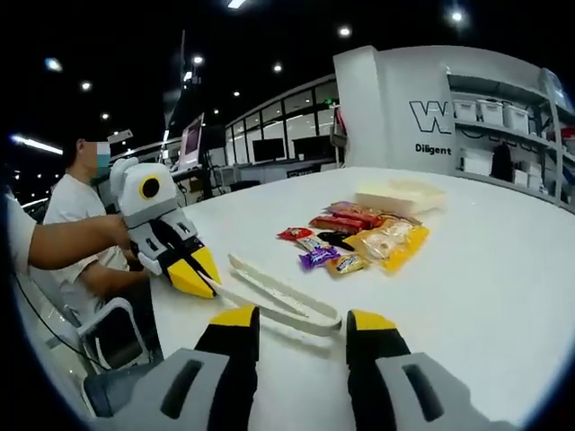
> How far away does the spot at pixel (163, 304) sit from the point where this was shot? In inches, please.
About 5.7 inches
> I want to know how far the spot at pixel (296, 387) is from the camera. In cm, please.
About 8.0 centimetres
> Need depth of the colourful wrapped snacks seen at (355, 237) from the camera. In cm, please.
About 21.9 centimetres
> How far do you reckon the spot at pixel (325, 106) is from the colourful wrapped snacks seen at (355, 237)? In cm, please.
About 387.4 centimetres
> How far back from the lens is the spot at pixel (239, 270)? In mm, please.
About 193 millimetres
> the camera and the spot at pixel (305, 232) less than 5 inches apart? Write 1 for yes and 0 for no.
0
